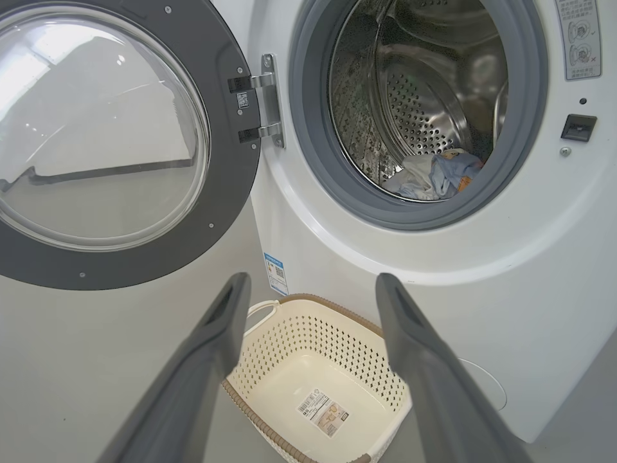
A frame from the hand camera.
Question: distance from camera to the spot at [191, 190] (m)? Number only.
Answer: 0.45

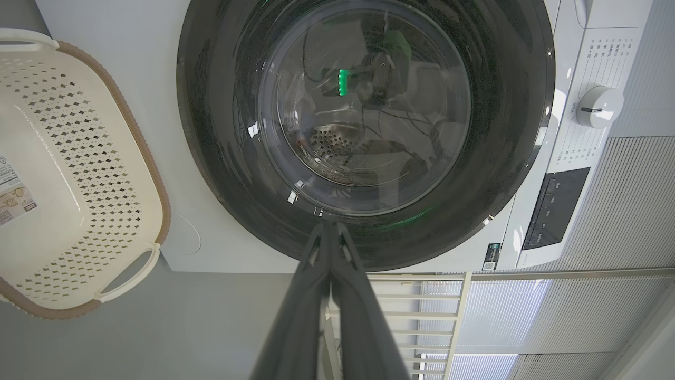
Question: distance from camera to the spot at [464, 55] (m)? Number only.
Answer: 0.28

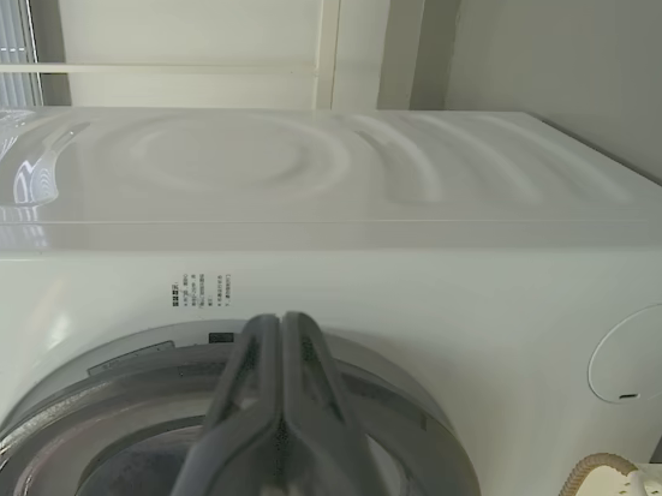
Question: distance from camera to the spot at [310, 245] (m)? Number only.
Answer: 0.43

